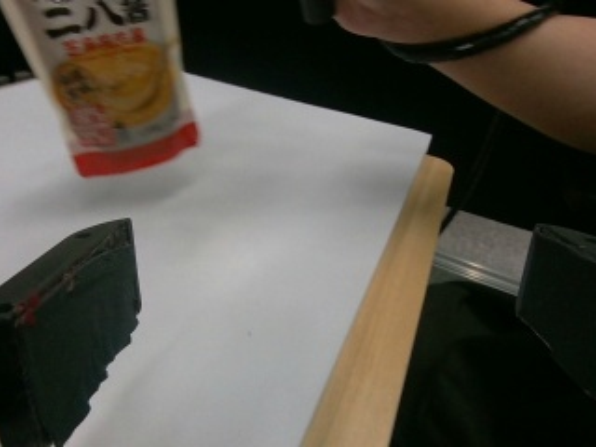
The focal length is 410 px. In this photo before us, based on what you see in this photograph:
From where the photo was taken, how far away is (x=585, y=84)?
0.999ft

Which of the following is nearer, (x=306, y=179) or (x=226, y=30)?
(x=306, y=179)

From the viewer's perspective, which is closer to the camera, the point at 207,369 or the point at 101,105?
the point at 207,369

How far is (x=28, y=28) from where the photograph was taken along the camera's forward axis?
21.8cm

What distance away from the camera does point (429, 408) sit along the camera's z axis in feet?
0.780

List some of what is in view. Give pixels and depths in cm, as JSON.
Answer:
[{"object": "wooden-edged desk", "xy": [379, 315], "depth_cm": 29.1}, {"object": "white sheet", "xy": [269, 215], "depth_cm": 34.1}, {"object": "bare forearm", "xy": [567, 84], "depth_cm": 30.5}]

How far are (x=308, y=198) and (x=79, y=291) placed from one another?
30.6 cm

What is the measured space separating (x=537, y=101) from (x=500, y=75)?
39 millimetres

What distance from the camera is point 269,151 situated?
17.27 inches

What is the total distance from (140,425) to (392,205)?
27.4cm

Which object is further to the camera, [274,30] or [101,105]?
[274,30]

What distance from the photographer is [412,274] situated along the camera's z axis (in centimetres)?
33.3

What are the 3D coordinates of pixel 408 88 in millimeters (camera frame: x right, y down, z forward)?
(295, -360, 1082)

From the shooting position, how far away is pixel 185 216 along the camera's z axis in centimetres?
32.5

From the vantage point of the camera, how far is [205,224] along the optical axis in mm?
320

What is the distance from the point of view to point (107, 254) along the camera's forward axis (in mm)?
80

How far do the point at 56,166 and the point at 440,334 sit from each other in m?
0.358

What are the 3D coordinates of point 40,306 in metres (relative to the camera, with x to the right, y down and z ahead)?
(-0.040, 0.013, 0.061)
